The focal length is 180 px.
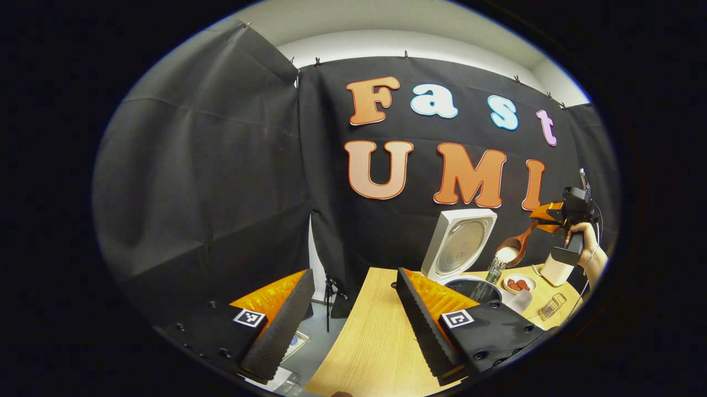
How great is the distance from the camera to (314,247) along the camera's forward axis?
103.6 cm

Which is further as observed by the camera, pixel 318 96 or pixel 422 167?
pixel 318 96

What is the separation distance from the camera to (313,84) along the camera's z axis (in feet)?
2.765

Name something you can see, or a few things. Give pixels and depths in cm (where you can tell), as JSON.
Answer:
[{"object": "white rice cooker", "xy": [442, 242], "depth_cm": 38.0}, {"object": "wooden spoon", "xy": [511, 250]}]

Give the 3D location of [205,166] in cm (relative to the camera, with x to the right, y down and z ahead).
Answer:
(-41.2, -10.8, 35.3)

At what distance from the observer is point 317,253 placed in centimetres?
103.9

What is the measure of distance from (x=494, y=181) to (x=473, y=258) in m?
0.459

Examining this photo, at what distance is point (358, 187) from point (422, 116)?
1.713 feet

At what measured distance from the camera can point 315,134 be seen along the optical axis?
89.7 centimetres

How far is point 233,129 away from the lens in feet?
1.467

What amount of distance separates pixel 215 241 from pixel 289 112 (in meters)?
0.795

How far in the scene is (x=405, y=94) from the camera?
27.96 inches

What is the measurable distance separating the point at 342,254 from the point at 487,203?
908 millimetres

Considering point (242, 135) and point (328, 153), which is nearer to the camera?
point (242, 135)

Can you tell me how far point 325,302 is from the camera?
1183mm

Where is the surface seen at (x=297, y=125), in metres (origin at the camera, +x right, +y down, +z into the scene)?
(-0.321, -0.486, 0.886)

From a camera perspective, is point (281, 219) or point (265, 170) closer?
point (265, 170)

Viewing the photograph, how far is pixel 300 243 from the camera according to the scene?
850 millimetres
